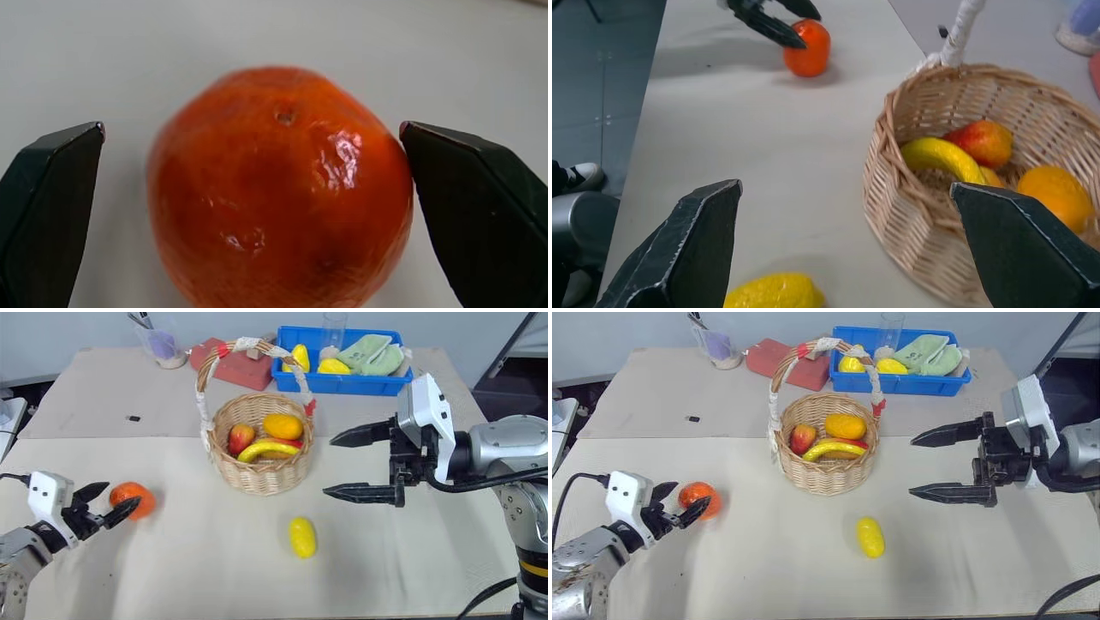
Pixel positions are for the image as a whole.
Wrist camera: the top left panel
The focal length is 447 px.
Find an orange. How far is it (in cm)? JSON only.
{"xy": [281, 197], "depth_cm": 8.8}
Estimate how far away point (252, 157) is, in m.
0.09
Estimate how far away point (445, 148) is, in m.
0.08
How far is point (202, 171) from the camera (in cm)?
9.4
